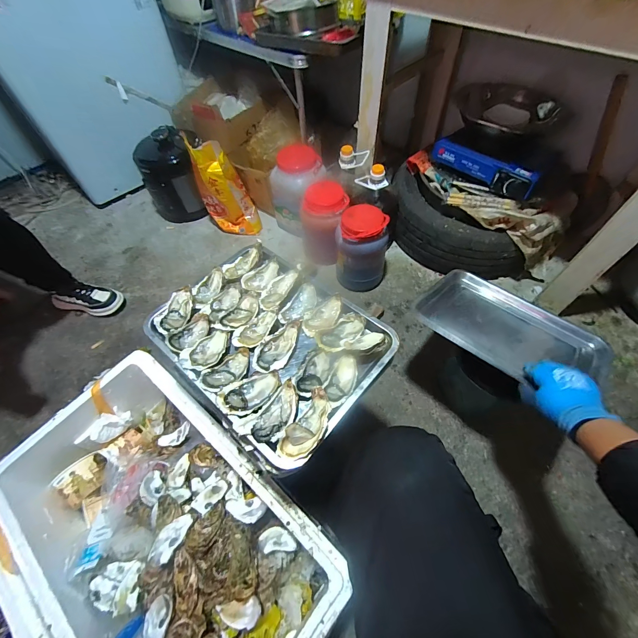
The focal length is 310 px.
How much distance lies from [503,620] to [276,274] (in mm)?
578

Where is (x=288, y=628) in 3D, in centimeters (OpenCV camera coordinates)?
(-5.6, 56.9, 57.7)

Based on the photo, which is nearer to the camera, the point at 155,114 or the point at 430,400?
the point at 430,400

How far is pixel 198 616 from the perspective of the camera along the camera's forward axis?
21.48 inches

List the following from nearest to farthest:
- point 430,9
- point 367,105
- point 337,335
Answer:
1. point 337,335
2. point 430,9
3. point 367,105

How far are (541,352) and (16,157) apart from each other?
225.4 centimetres

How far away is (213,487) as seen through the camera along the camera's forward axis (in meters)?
0.670

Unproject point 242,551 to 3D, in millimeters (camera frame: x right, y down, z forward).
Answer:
(-143, 436, 589)

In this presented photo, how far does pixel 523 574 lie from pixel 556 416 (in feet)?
1.594

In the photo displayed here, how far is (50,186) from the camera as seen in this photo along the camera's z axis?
5.110 ft

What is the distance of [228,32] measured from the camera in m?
1.212

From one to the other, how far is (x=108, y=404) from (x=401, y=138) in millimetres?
1617

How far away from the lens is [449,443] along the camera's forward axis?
890mm

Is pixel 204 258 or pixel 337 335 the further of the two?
pixel 204 258

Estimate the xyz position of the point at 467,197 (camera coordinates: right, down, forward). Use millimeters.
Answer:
(488, -399, 1032)

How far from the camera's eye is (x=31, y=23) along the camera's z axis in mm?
1008

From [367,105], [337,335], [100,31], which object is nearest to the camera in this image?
[337,335]

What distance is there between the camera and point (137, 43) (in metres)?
1.223

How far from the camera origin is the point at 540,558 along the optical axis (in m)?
0.744

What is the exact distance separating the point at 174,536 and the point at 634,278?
59.34 inches

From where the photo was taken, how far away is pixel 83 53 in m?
1.135

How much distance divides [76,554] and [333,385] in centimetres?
61.7
